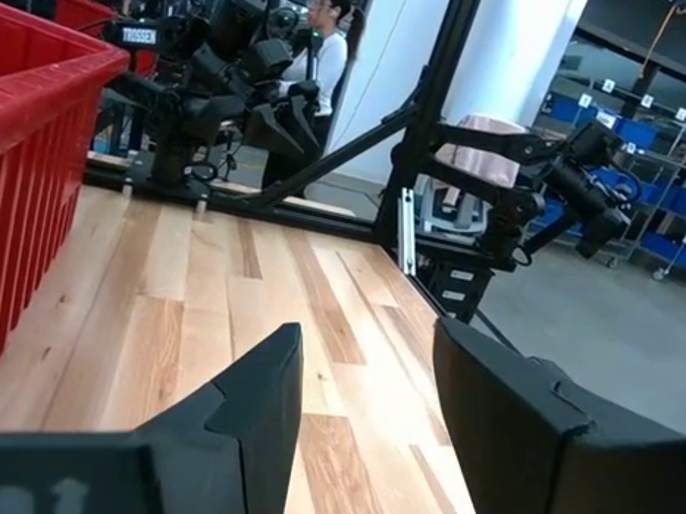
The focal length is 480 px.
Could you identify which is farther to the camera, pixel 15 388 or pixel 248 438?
pixel 15 388

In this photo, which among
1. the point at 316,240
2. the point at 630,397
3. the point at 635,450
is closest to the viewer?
the point at 635,450

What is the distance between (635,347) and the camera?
3468mm

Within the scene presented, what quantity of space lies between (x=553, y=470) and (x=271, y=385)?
0.040 m

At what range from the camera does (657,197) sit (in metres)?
5.729

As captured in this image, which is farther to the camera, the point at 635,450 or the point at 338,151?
the point at 338,151

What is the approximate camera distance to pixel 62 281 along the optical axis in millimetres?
431

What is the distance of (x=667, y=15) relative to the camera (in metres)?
5.333

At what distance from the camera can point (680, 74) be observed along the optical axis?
539.5cm

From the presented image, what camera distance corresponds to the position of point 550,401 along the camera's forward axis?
2.64 inches

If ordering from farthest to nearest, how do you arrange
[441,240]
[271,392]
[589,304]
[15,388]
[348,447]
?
[589,304], [441,240], [348,447], [15,388], [271,392]

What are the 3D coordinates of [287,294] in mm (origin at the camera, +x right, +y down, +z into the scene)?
(-66, 44, 556)

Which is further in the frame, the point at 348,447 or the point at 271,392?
the point at 348,447

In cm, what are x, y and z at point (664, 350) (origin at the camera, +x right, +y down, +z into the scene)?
(240.9, 70.0, 359.7)

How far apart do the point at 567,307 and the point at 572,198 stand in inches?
133.59

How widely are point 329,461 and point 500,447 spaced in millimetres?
285

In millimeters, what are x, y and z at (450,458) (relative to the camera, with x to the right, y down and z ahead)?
(85, 160, 378)

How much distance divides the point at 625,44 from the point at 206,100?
618.3 cm

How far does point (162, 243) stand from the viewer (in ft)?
1.894

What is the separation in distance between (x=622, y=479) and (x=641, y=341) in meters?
4.281

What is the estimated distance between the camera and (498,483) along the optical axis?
0.250 ft

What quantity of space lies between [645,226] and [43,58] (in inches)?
265.51

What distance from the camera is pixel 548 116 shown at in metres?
5.605
